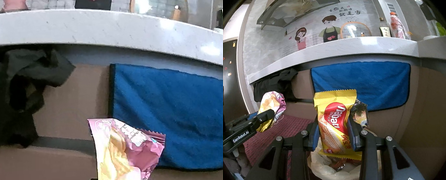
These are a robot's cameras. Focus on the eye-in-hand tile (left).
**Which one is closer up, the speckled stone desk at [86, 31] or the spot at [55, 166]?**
The speckled stone desk at [86, 31].

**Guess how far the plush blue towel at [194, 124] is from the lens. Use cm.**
Approx. 30.6 centimeters.

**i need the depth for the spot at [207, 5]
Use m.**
Approx. 0.804 meters.

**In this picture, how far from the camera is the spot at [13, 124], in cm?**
Approx. 27.8 centimeters.

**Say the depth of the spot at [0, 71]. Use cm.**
Approx. 27.6 centimeters.

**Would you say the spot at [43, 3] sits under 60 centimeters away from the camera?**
Nope.

